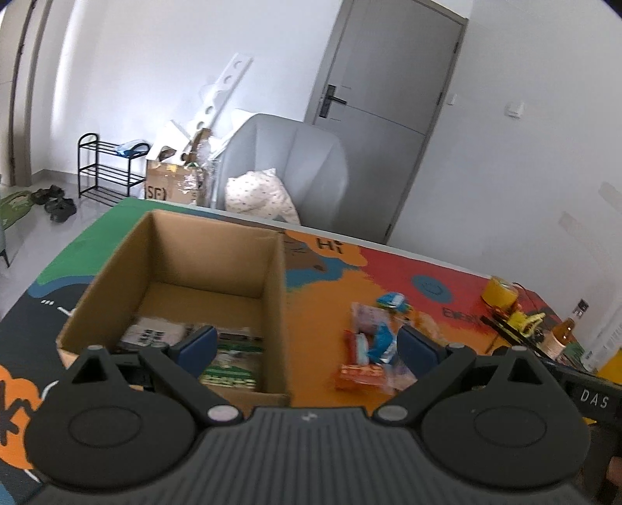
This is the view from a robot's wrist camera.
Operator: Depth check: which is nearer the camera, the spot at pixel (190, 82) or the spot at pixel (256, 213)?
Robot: spot at pixel (256, 213)
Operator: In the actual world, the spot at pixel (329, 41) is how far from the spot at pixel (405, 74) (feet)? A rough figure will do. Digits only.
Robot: 2
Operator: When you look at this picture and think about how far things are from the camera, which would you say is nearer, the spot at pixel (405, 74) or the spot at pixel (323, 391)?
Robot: spot at pixel (323, 391)
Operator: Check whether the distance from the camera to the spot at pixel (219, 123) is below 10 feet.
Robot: Yes.
